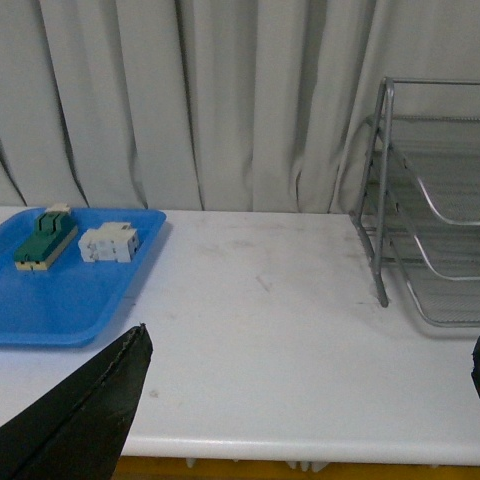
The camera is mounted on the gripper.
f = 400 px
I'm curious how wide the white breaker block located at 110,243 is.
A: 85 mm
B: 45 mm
A
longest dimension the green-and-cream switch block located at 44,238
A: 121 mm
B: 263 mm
A
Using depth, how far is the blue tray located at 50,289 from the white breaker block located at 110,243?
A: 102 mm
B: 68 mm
A
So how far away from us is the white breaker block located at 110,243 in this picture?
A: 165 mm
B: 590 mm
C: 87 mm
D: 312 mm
B
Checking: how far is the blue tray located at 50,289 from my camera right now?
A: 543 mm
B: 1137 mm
A
